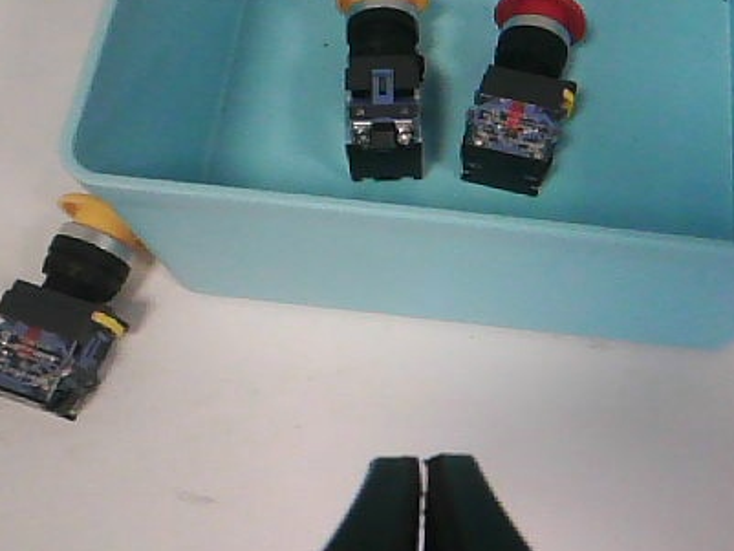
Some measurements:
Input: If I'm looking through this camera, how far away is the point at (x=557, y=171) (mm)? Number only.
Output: 384
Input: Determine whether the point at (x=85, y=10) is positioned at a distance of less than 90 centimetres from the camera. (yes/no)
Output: yes
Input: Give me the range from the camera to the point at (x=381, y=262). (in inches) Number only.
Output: 11.8
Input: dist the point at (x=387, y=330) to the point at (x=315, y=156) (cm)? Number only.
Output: 8.4
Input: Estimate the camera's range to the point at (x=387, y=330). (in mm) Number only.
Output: 357
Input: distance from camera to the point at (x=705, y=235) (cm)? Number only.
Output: 37.1
